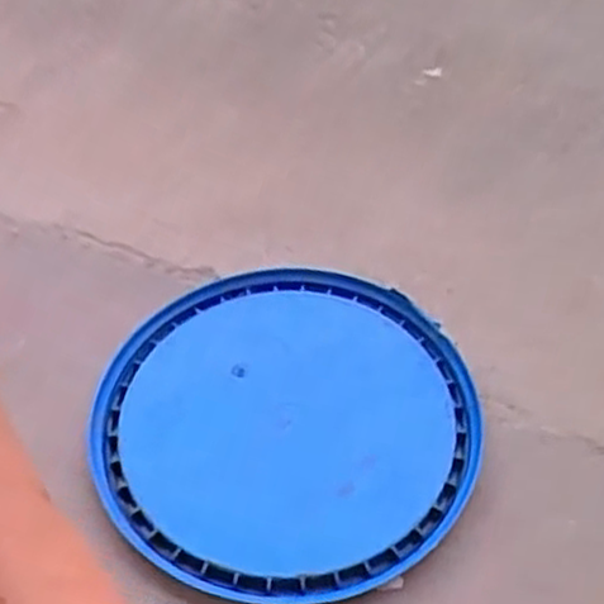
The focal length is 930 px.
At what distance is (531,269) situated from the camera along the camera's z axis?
0.796m

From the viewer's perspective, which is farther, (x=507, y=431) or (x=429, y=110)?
(x=429, y=110)

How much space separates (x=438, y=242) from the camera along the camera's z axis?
0.799 meters

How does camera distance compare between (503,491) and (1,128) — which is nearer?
(503,491)

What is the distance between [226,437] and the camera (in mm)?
635

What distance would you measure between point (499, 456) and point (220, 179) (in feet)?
1.283

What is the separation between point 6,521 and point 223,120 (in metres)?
0.723

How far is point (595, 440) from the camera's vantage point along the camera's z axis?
25.55 inches

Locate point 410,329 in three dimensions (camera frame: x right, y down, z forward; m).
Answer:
(0.081, 0.021, 0.688)

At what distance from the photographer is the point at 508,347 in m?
0.721

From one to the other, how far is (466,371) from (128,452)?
0.798 feet

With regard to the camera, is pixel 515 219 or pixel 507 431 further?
pixel 515 219

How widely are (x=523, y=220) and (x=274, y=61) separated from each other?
0.425 m

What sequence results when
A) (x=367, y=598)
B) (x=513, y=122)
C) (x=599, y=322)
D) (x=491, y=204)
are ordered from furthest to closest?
(x=513, y=122) > (x=491, y=204) > (x=599, y=322) > (x=367, y=598)

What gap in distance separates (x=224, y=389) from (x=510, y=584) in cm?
23.3

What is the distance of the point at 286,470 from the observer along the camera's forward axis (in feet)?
2.028

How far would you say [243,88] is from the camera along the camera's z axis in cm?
102.0

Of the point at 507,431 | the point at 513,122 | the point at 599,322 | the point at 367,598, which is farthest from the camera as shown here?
the point at 513,122

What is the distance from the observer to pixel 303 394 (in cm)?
65.1

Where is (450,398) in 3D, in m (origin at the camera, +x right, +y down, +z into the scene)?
(0.105, 0.068, 0.654)

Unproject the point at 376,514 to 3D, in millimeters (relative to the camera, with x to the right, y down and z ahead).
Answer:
(48, 137, 595)

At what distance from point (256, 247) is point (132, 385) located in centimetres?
19.1

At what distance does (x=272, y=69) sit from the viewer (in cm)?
108.2
